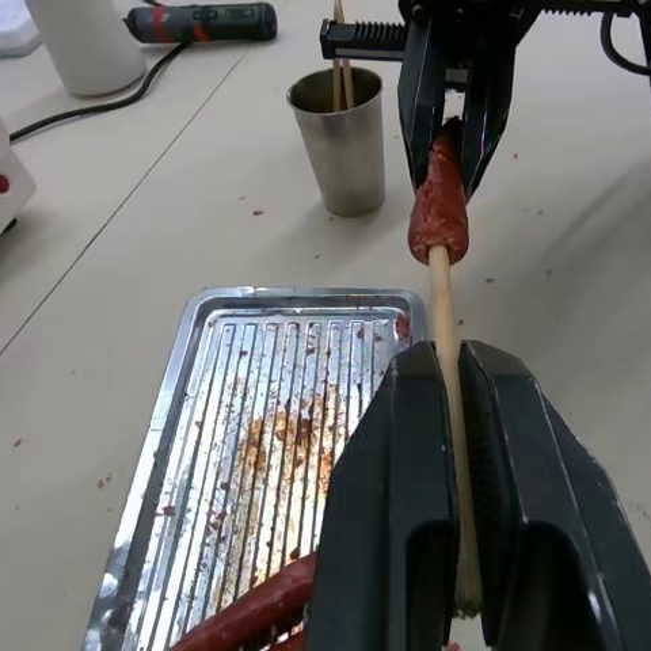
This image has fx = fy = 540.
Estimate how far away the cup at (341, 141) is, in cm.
34.6
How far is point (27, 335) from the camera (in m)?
0.337
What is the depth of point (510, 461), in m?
0.064
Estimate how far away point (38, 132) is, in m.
0.504
